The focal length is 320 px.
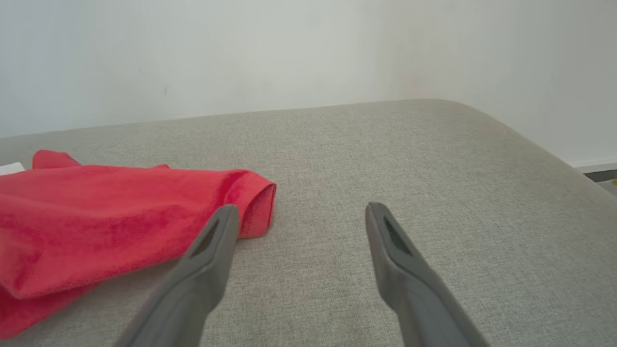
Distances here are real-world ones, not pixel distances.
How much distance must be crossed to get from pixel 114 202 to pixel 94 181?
0.03 m

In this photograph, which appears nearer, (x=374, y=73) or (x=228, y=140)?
(x=228, y=140)

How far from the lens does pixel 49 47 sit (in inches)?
20.82

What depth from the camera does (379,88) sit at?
25.27 inches

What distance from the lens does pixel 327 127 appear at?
1.272 ft

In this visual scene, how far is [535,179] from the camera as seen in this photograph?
11.66 inches

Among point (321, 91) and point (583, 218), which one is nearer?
point (583, 218)

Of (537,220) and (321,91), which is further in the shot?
(321,91)

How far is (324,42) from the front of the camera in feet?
1.93

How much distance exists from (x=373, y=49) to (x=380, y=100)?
0.10 meters

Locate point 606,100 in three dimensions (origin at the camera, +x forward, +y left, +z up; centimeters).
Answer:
(73.8, -70.4, 17.3)

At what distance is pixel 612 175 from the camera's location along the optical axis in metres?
0.84

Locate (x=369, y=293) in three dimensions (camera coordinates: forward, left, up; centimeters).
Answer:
(18.9, -3.7, -7.4)

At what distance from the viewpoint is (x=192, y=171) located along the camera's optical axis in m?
0.24

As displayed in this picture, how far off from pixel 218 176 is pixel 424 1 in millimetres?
536

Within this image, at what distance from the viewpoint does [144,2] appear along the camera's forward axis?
523 millimetres

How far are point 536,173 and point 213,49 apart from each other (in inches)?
20.13

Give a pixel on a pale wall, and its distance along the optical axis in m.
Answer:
[287, 23], 0.566 m
